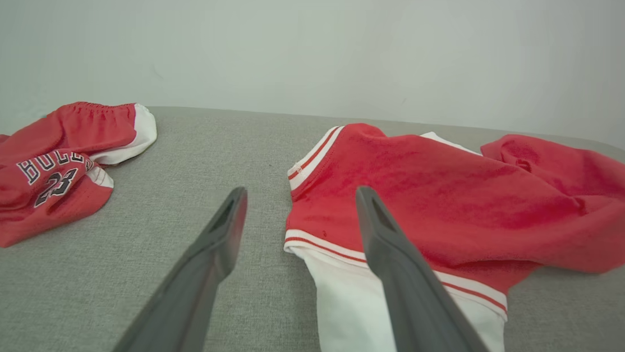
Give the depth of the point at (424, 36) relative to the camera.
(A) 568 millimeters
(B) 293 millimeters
(A) 568 millimeters
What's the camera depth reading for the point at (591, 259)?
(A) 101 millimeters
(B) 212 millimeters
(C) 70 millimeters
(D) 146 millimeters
(B) 212 millimeters
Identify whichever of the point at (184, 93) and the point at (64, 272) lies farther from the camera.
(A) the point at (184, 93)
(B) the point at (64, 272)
(A) the point at (184, 93)
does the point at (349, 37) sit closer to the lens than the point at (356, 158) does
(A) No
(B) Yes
(A) No
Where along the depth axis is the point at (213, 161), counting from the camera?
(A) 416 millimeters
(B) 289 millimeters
(B) 289 millimeters
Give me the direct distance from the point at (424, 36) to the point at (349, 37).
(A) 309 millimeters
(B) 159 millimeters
(B) 159 millimeters
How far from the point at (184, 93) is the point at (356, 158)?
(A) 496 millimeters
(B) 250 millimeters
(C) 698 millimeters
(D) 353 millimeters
(A) 496 millimeters
